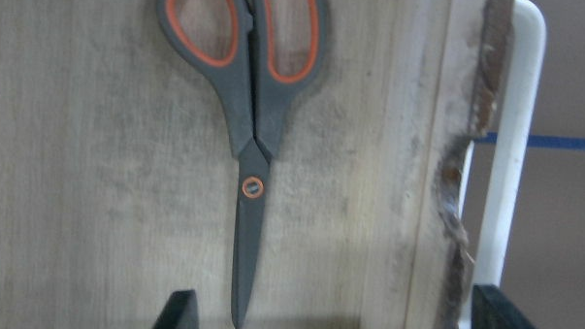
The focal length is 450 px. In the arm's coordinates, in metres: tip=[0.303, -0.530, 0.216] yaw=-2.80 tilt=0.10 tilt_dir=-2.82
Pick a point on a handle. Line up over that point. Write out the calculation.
Handle: at (228, 72)
Going straight down, the gripper lands at: (309, 237)
Offset right in the picture ≈ -0.036 m
Offset up in the picture ≈ 0.082 m
Picture right, in the arm's axes = (cos(yaw), sin(yaw)) = (cos(-2.80), sin(-2.80)) = (-0.942, -0.335)
Picture up, in the arm's axes = (-sin(yaw), cos(yaw)) = (0.335, -0.942)
Move = offset right · picture right + offset up · picture up = -0.036 · (-0.942, -0.335) + 0.082 · (0.335, -0.942) = (0.061, -0.065) m
Goal = tip + move = (0.303, -0.530) + (0.061, -0.065) = (0.364, -0.595) m
Distance to move = √(0.061² + (-0.065)²) = 0.089 m
Lined up to begin with (within 0.02 m)? 0.089 ≥ 0.02, so no
